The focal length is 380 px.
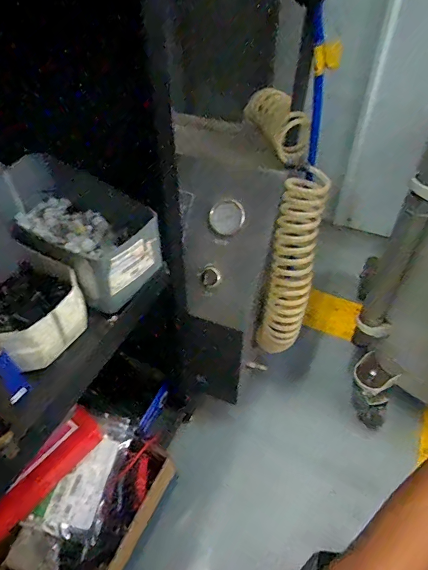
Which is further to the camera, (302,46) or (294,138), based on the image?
(294,138)

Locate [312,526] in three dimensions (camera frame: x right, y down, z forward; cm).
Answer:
(18.1, 44.5, 70.7)

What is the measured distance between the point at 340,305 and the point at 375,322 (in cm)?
32.3

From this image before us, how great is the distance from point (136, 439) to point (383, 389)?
509mm

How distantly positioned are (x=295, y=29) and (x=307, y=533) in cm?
80.7

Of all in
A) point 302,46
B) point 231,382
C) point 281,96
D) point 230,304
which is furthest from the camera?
point 231,382

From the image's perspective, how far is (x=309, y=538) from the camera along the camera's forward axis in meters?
0.698

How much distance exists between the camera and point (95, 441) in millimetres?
625

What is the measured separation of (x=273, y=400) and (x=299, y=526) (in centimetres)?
22.9

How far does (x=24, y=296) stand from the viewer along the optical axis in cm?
40.0

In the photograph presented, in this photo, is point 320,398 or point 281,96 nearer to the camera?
point 281,96

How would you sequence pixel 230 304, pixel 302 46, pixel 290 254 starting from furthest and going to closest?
pixel 230 304, pixel 290 254, pixel 302 46

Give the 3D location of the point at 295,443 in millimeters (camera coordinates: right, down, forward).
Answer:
(165, 321, 779)

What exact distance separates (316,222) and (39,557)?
63.0 centimetres

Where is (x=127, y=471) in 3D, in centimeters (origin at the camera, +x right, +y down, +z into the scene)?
(-14.0, 30.3, 62.3)

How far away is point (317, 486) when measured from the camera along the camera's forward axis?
741mm

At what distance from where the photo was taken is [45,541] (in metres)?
0.545

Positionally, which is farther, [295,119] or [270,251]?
[270,251]

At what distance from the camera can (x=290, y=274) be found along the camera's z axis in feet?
2.066

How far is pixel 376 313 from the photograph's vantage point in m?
0.749

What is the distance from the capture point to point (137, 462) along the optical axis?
635 mm

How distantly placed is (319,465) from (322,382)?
0.542 feet

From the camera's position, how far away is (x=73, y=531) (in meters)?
0.559
